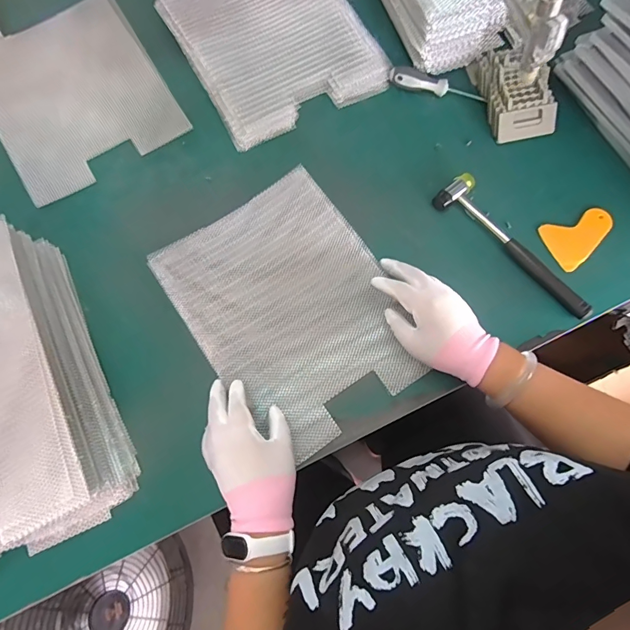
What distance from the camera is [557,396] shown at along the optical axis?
0.434m

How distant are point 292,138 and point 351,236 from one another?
0.193 metres

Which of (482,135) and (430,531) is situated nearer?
(430,531)

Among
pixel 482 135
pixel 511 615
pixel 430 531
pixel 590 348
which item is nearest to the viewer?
pixel 511 615

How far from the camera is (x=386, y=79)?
0.620m

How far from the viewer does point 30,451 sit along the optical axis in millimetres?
400

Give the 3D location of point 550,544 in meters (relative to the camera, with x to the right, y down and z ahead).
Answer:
(0.145, 0.141, 0.251)

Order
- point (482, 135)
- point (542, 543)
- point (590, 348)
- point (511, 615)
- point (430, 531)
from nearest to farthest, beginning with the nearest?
1. point (511, 615)
2. point (542, 543)
3. point (430, 531)
4. point (482, 135)
5. point (590, 348)

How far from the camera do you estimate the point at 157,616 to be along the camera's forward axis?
89.2 centimetres

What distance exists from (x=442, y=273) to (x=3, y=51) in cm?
76.2

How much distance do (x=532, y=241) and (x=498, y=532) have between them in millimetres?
407

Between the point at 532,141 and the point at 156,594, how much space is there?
3.777 ft

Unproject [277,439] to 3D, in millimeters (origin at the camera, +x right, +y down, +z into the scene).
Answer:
(-41, 136, 447)

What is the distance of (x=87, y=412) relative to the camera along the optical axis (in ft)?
1.472

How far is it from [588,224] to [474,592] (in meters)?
0.502

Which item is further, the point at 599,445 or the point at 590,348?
the point at 590,348

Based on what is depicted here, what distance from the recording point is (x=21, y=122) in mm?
602

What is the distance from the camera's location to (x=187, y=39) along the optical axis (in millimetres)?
634

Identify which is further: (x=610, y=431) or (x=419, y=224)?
(x=419, y=224)

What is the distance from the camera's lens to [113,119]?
2.033 feet

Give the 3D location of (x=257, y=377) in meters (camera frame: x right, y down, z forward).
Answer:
(-0.070, 0.076, 0.499)

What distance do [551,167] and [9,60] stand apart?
2.736 feet

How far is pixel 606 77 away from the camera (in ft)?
1.751
